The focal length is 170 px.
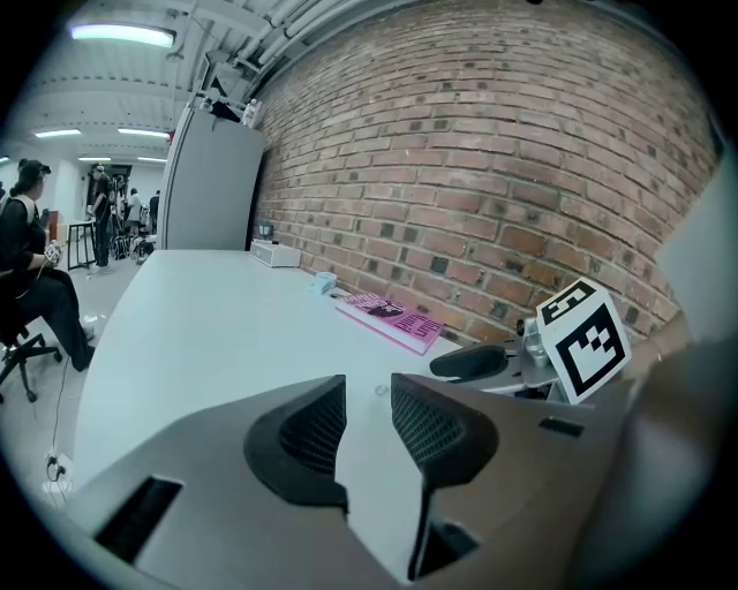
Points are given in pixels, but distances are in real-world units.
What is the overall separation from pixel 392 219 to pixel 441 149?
248 mm

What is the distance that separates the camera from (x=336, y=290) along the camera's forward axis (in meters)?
0.568

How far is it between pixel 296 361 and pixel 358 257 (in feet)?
1.351

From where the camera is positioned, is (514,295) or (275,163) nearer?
(514,295)

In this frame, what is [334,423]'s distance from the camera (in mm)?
95

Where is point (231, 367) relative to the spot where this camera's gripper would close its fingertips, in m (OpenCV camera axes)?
(-0.180, 0.042, 0.068)

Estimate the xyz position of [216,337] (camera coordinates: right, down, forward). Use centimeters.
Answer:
(-23.2, 6.9, 21.4)

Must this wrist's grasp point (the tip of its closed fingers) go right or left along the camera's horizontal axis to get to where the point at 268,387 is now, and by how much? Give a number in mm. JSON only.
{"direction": "left", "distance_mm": 123}

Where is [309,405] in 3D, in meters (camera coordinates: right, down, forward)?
(-0.028, 0.055, 0.074)

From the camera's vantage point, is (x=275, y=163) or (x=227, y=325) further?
(x=275, y=163)

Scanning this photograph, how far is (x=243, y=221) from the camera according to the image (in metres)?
0.911

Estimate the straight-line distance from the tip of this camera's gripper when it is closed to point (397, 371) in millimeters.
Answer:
169

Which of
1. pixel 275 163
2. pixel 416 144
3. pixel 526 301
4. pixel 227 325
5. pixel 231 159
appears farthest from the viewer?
pixel 275 163

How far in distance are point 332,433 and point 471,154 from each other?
0.587 m

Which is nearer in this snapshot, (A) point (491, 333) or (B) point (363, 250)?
(A) point (491, 333)

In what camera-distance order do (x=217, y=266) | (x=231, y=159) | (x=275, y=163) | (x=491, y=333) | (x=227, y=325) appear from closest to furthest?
(x=227, y=325), (x=491, y=333), (x=217, y=266), (x=231, y=159), (x=275, y=163)

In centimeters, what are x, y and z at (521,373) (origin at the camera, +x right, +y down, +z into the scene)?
(13.2, 7.0, 11.1)

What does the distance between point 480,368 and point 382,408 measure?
129 millimetres

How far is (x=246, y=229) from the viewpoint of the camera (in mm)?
942

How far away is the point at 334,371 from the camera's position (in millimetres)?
229

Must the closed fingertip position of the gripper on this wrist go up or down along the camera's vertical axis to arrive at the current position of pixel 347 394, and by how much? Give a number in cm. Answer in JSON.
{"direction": "down", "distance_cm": 7.3}

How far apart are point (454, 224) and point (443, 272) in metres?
0.127

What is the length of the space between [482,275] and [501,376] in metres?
0.318

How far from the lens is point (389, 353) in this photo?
0.304 metres

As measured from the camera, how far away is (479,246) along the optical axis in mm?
369

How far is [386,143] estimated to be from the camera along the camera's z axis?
0.463 meters

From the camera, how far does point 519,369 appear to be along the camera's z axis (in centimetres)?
11.8
